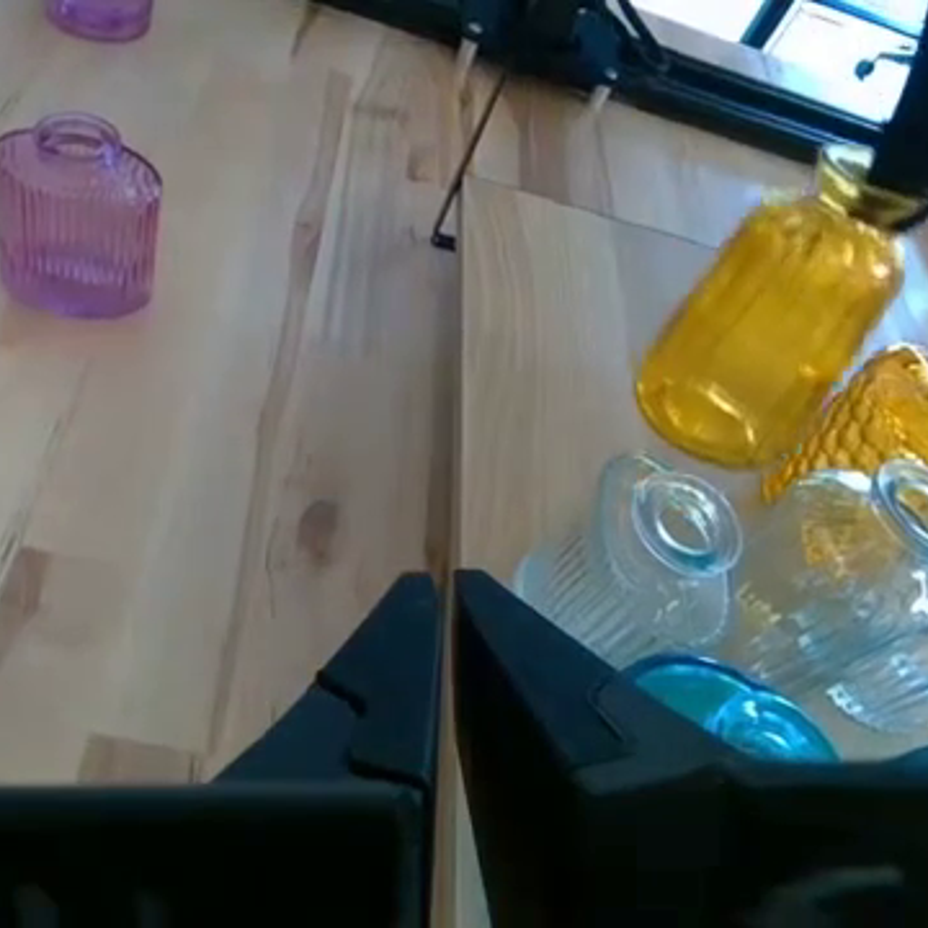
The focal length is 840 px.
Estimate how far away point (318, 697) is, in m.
0.07
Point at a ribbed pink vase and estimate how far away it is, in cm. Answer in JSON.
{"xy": [76, 184], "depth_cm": 33.6}
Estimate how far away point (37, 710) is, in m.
0.28
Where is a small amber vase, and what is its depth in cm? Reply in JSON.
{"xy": [756, 346], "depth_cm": 29.6}
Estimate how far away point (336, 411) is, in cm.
39.4
